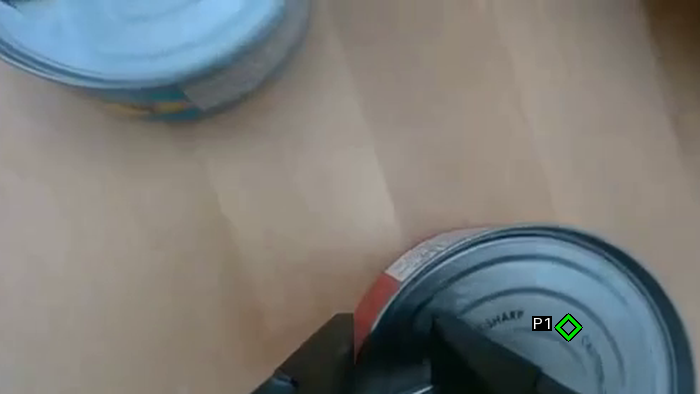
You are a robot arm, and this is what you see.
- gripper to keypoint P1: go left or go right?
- Right
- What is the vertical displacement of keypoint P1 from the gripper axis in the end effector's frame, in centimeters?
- 0.5 centimeters up
